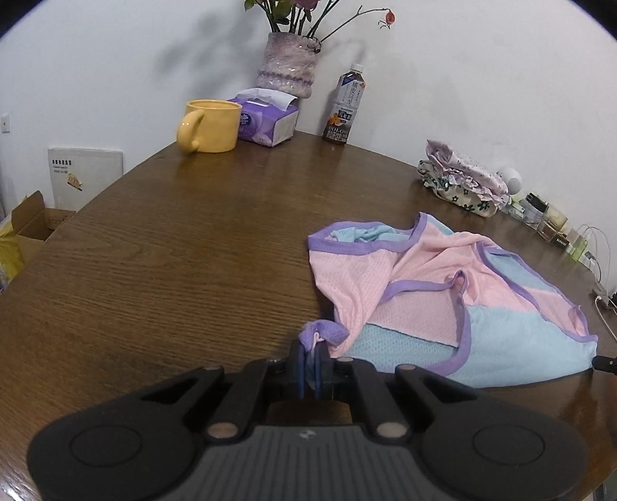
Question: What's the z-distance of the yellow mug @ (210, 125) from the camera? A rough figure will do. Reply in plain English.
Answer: Along the camera's viewing axis, the yellow mug @ (210, 125) is 38 centimetres out.

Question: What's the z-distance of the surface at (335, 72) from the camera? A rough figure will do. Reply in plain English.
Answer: Along the camera's viewing axis, the surface at (335, 72) is 58 centimetres out.

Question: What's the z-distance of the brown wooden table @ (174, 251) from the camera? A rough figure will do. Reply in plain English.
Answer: Along the camera's viewing axis, the brown wooden table @ (174, 251) is 22 centimetres out.

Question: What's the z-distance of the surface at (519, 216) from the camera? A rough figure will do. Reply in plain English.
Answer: Along the camera's viewing axis, the surface at (519, 216) is 70 centimetres out.

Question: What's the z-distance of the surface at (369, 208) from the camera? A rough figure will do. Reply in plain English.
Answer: Along the camera's viewing axis, the surface at (369, 208) is 39 centimetres out.

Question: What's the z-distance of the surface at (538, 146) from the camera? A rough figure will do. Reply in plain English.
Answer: Along the camera's viewing axis, the surface at (538, 146) is 61 centimetres out.

